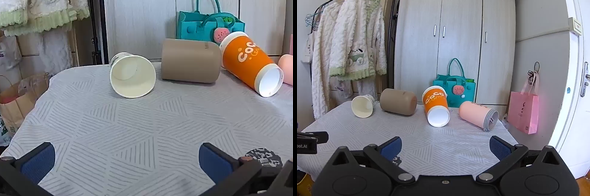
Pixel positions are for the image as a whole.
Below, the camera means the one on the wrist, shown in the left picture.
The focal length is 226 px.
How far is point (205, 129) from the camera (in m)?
0.272
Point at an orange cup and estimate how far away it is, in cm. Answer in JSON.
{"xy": [251, 64], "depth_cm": 34.5}
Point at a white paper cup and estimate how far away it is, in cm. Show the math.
Position in the image: (132, 74)
Endpoints: (109, 75), (156, 76)
Size in the image = √((156 − 109)² + (76 − 75)²) = 47 px
Actual size ≈ 7.5 cm
Distance from the camera = focal length × actual size / size in the image = 226 × 7.5 / 47 = 36.1 cm
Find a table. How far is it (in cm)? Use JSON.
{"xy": [137, 135], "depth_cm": 27.3}
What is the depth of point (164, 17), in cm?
103.1
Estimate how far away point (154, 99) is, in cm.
35.0
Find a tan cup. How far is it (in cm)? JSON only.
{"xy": [191, 61], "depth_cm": 37.0}
